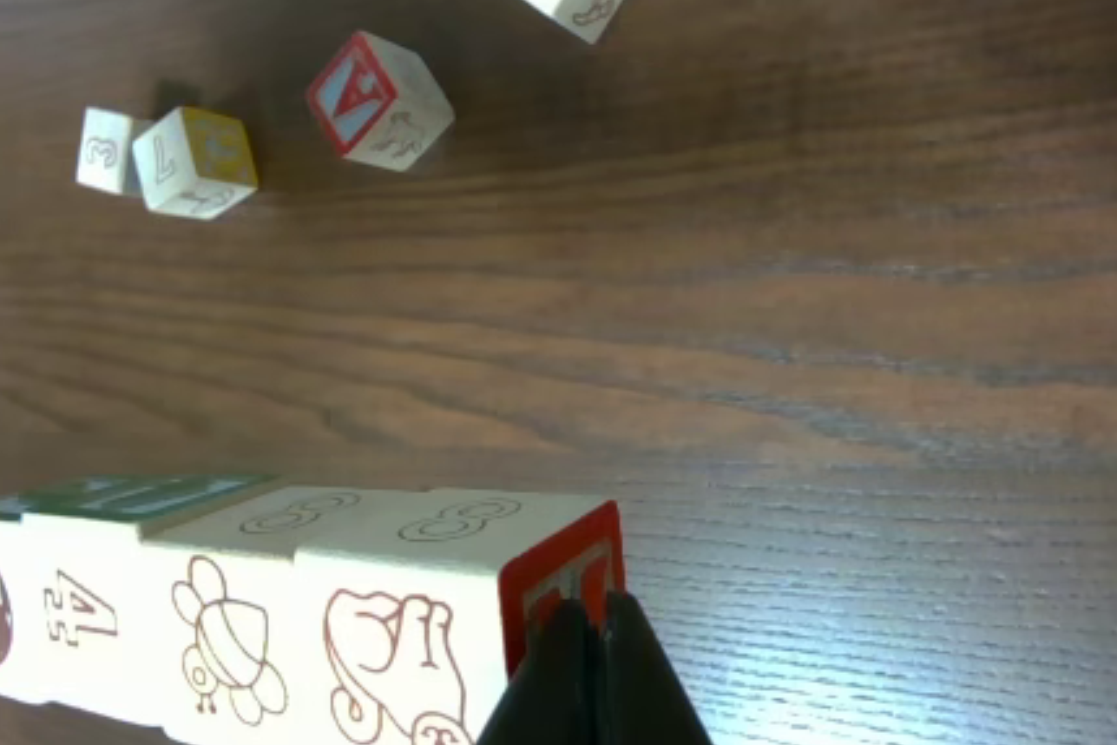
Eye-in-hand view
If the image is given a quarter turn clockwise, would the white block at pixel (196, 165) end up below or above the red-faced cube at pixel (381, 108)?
above
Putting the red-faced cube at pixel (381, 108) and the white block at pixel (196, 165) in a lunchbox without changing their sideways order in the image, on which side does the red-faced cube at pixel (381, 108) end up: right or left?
right
